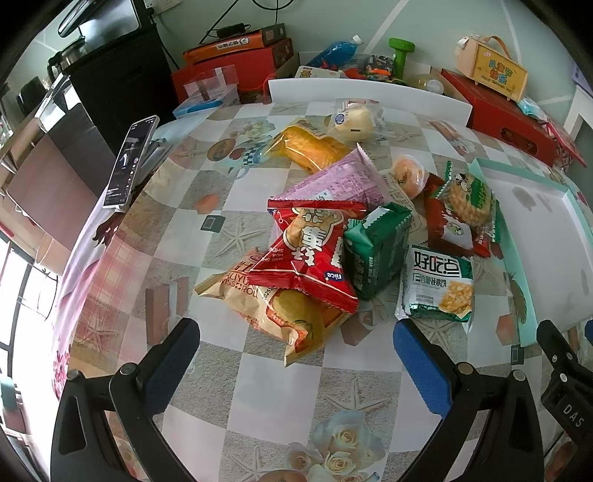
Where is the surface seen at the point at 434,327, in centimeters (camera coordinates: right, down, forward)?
(11.3, 5.9, 15.4)

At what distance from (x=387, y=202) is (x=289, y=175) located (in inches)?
4.74

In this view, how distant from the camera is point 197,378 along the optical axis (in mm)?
154

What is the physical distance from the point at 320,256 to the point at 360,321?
0.07 m

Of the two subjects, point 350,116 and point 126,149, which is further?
point 126,149

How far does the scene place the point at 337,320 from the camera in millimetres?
153

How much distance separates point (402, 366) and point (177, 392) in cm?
18.3

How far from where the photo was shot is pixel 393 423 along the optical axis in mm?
122

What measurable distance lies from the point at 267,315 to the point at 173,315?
4.12 inches

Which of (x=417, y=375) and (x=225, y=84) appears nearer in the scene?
(x=417, y=375)

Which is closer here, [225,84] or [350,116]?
[350,116]

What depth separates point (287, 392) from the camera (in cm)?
14.5

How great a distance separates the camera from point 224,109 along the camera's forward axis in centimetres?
35.3

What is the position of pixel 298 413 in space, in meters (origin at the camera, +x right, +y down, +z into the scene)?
(0.002, 0.115, 0.136)

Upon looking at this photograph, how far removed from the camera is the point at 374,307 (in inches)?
6.68

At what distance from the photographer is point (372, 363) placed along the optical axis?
0.15 meters

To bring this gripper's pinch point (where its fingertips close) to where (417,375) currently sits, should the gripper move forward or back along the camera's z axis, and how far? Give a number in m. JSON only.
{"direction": "back", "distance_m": 0.053}

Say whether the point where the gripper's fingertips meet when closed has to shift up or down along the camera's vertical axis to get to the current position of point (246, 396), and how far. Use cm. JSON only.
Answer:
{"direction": "down", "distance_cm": 7.2}

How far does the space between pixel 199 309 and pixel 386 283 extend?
0.16 m

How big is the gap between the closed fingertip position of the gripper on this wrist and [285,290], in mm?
18

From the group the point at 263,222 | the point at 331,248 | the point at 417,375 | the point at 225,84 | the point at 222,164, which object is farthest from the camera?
the point at 225,84

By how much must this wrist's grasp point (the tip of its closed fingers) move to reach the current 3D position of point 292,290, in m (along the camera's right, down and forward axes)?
(-0.001, -0.013, 0.012)

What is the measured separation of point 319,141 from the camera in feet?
0.68

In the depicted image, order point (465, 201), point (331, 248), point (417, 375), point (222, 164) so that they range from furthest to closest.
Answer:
1. point (222, 164)
2. point (465, 201)
3. point (331, 248)
4. point (417, 375)

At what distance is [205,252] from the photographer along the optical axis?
0.691 ft

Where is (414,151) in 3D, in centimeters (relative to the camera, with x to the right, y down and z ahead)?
(16.0, -13.9, 25.4)

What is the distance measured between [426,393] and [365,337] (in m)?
0.09
